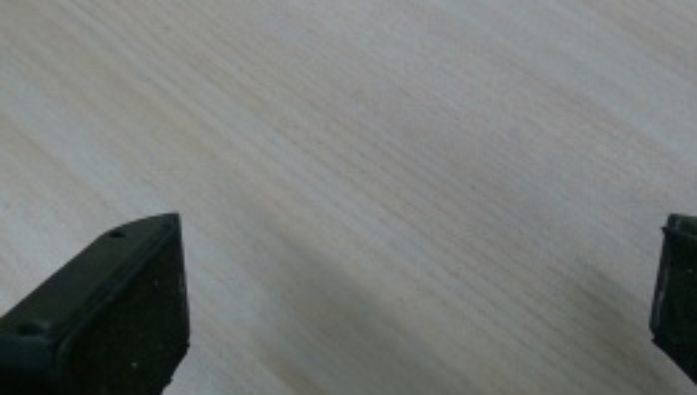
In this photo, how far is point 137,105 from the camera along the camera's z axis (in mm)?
140

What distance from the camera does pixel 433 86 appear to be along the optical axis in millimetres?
129

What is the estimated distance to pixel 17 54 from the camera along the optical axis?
5.90 inches

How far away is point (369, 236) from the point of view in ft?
0.403

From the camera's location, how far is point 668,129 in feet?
0.387

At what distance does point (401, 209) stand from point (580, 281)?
0.039 m

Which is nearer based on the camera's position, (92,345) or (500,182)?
(92,345)

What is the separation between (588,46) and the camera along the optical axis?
12.5 cm

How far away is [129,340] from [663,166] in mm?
104

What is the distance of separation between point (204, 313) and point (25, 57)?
8.2 cm

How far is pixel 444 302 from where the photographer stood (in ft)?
0.383

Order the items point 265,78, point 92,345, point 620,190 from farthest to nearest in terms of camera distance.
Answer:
1. point 265,78
2. point 620,190
3. point 92,345

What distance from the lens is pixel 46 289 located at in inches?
2.81

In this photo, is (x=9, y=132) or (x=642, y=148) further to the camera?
(x=9, y=132)

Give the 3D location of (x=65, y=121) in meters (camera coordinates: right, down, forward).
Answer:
(-0.068, -0.018, 0.142)

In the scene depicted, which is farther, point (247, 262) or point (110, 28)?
point (110, 28)

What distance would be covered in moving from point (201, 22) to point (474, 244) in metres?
0.084

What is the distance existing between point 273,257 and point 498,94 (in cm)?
6.0

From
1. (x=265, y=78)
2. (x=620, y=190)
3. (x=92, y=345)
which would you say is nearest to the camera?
(x=92, y=345)

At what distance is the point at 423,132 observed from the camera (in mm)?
127

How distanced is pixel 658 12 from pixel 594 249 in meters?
0.055

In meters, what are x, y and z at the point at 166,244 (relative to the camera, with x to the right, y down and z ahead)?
(-0.026, 0.007, 0.086)

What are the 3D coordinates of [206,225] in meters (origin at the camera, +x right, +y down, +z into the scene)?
(-0.031, 0.006, 0.130)
